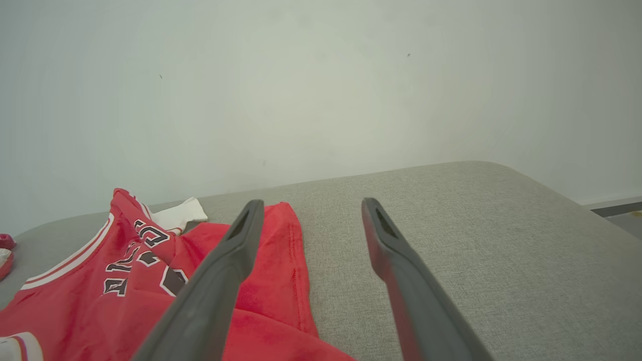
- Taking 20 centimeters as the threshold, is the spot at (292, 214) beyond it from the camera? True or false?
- true
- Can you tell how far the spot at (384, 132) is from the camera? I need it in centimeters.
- 61.3 centimeters
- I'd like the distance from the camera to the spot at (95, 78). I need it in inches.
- 22.1 inches
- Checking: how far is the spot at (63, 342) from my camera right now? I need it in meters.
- 0.211 meters
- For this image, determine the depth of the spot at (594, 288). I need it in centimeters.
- 20.0 centimeters
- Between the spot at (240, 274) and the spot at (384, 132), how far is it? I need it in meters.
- 0.592 meters
